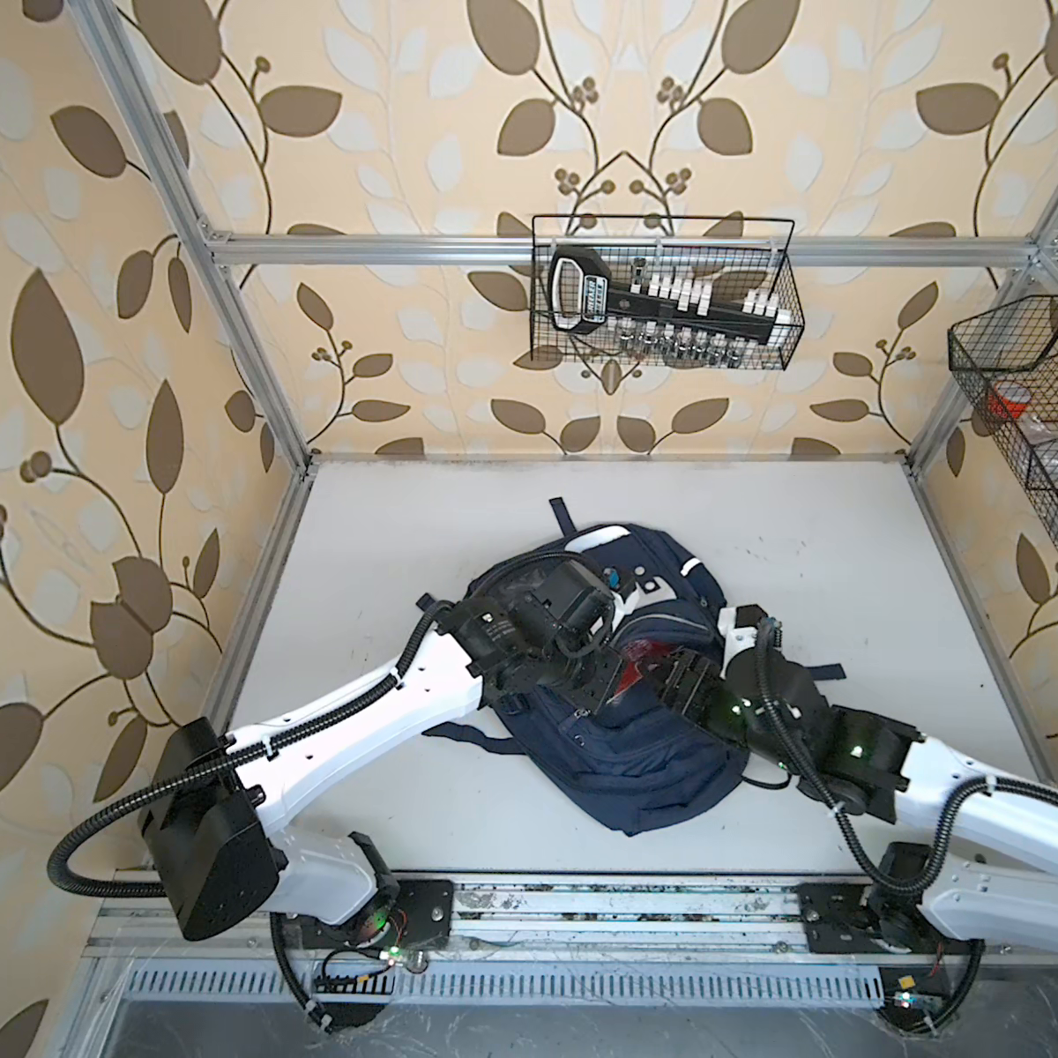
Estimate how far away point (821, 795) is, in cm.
54.5
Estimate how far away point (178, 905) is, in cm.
42.3
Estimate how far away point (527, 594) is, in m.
0.600
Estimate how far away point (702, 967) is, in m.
0.720
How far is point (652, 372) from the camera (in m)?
1.125
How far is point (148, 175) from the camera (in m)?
0.849
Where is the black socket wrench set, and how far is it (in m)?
(637, 307), 0.865 m
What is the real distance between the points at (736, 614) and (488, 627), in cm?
31.2
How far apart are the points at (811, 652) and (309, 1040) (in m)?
0.779
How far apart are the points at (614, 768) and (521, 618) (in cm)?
28.5
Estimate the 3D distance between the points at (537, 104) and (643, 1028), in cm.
107.6
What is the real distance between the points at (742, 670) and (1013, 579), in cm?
68.9
